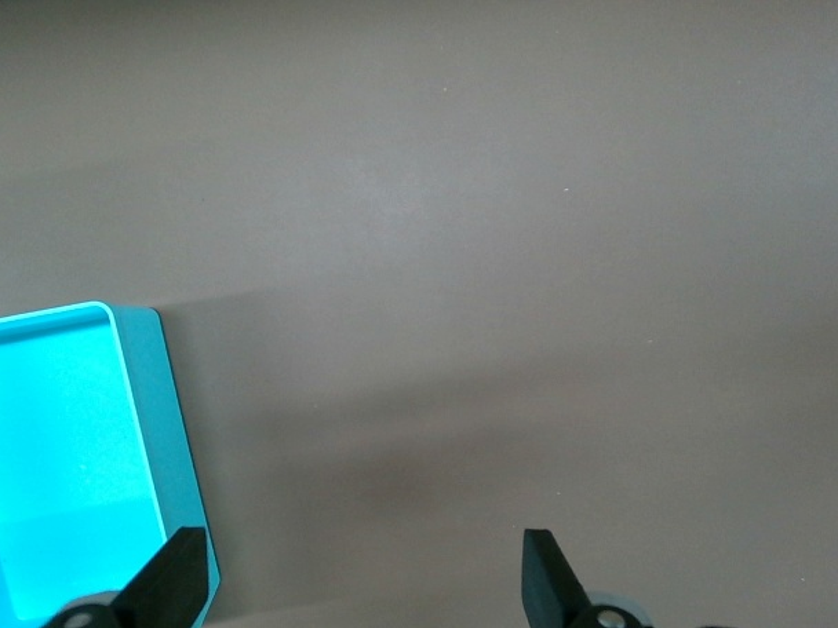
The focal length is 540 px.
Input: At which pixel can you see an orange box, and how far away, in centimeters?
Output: The camera can't see the orange box from here.
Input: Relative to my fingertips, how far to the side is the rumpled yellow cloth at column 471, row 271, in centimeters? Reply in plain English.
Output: The camera can't see the rumpled yellow cloth from here.
